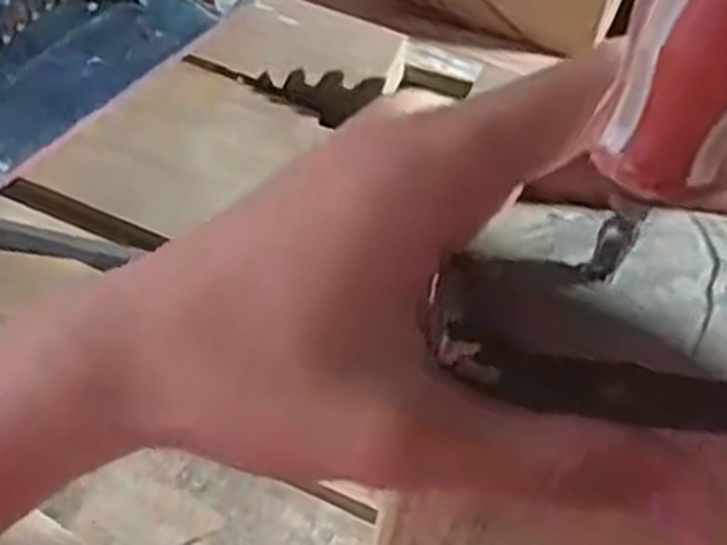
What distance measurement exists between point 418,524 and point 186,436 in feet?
0.265

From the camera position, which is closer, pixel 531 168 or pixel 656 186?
pixel 656 186

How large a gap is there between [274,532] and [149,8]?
31.9 cm

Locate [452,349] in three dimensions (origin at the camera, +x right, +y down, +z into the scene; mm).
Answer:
(17, 15, 194)

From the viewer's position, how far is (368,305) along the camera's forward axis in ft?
0.638

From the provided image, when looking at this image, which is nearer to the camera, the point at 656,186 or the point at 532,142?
the point at 656,186

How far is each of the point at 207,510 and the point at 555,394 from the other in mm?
249

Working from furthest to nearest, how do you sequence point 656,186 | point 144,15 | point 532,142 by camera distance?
point 144,15 → point 532,142 → point 656,186

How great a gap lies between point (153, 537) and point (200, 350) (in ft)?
0.747

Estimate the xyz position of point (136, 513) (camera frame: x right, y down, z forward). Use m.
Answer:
(-0.096, 0.101, 0.408)

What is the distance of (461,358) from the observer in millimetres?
195

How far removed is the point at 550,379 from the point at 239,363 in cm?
6.1

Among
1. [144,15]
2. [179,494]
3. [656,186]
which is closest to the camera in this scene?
[656,186]

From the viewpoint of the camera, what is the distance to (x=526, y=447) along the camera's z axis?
0.617 ft

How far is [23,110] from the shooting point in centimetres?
52.0

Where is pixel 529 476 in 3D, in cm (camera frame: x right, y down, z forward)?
(3.1, 3.8, 18.8)

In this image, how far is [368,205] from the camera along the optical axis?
0.632 ft

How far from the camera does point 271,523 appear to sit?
0.411 meters

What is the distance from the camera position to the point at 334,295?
0.195 m

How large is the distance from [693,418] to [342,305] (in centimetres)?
7.2

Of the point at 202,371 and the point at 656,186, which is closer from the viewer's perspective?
the point at 656,186

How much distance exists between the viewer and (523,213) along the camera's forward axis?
8.24 inches

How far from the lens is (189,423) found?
206mm
